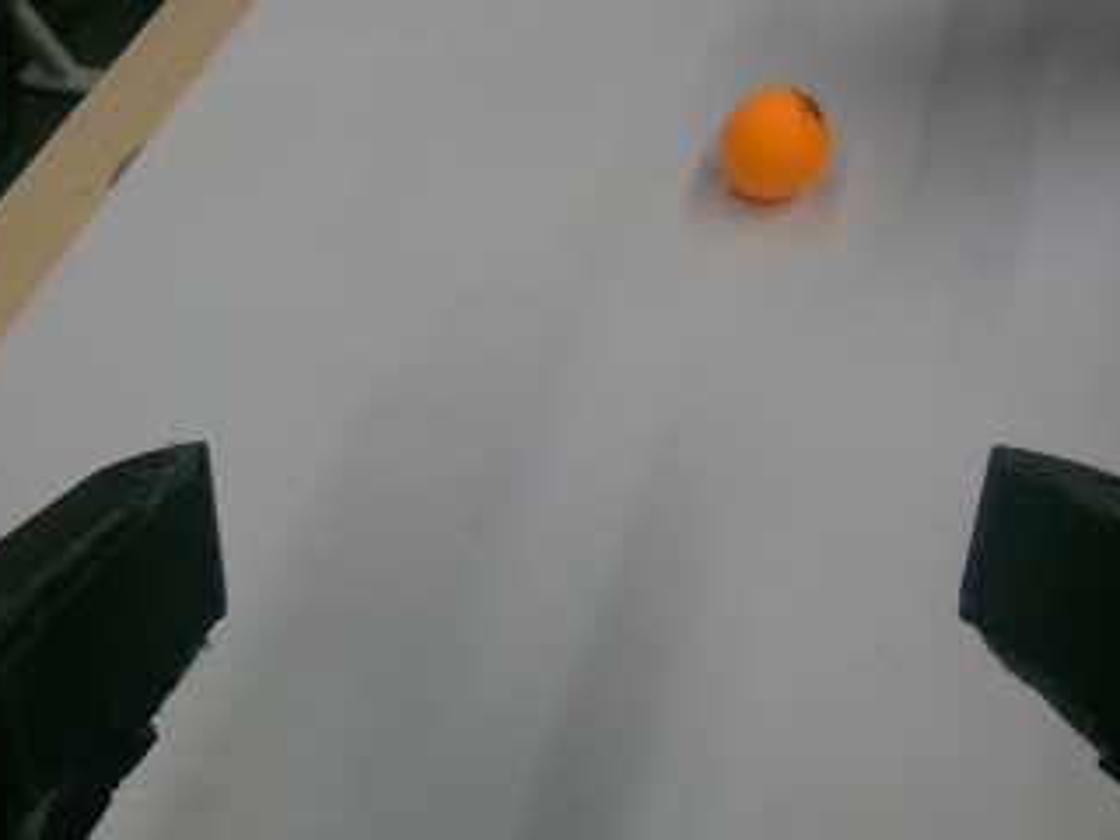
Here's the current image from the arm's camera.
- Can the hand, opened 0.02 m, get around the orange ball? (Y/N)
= N
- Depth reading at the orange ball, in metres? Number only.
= 0.271
